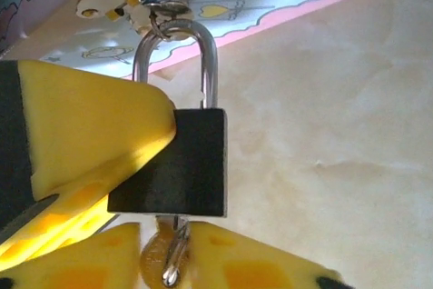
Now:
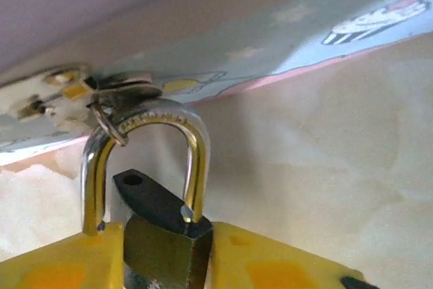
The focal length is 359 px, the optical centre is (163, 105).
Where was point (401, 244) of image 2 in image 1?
[388, 102]
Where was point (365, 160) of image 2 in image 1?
[365, 39]
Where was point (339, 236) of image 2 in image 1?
[341, 101]
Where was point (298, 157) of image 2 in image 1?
[316, 44]
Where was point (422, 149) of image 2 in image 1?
[410, 24]
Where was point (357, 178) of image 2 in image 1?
[358, 54]
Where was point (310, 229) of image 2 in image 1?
[321, 97]
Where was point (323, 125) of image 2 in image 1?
[336, 17]
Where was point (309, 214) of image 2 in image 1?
[321, 86]
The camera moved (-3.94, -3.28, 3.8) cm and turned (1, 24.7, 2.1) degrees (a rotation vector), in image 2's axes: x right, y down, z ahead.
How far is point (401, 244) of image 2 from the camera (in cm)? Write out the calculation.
Same point in image 1: (388, 102)
Lens distortion: small
Corrected for the turn = (388, 102) rotated by (-1, -24.7, -2.1) degrees = (209, 104)
Disparity in x = 209 - 401 = -192 px
Pixels from centre = 209 - 163 = 46 px
Depth = (focal length * move right - pixels from centre * move ahead) / disparity = (359 * (-3.94) - 46 * 3.8) / (-192) = (-1414.46 - 174.8) / (-192) = -1589.26 / (-192) = 8.3 cm
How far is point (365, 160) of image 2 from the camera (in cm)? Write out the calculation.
Same point in image 1: (365, 39)
Lens distortion: small
Corrected for the turn = (365, 39) rotated by (-1, -24.7, -2.1) degrees = (190, 50)
Disparity in x = 190 - 365 = -175 px
Pixels from centre = 190 - 163 = 27 px
Depth = (focal length * move right - pixels from centre * move ahead) / disparity = (359 * (-3.94) - 27 * 3.8) / (-175) = (-1414.46 - 102.6) / (-175) = -1517.06 / (-175) = 8.7 cm
